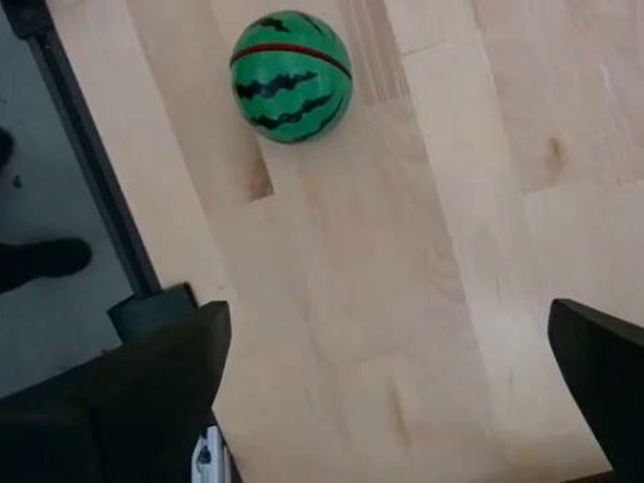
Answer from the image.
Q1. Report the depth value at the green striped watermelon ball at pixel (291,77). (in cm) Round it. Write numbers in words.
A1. Nineteen centimetres.

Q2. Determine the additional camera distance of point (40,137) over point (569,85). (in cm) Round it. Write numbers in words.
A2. Eighty-nine centimetres.

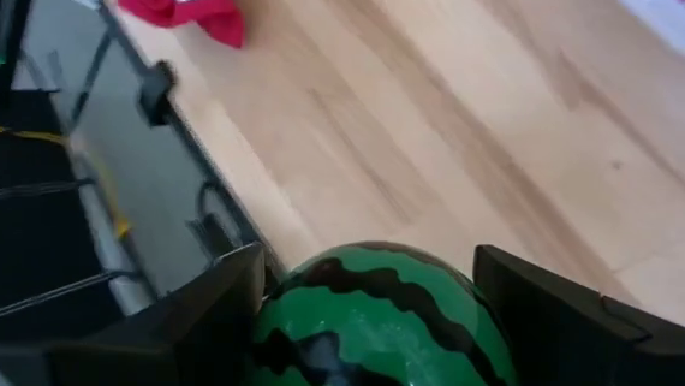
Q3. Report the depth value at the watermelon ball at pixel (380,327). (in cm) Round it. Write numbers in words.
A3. Seven centimetres.

